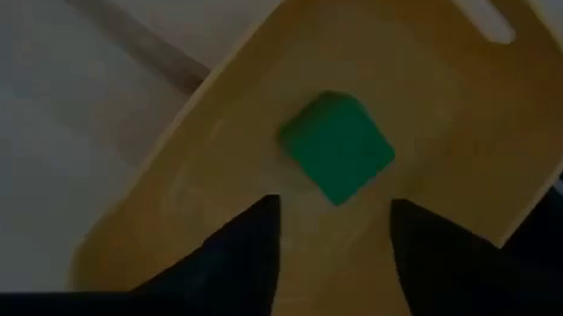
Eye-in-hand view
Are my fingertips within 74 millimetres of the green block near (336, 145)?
Yes.

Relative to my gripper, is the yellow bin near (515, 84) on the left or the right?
right

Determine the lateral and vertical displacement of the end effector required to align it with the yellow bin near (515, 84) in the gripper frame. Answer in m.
right by 0.068; up by 0.026

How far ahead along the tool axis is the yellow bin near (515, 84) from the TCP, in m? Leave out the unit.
0.048

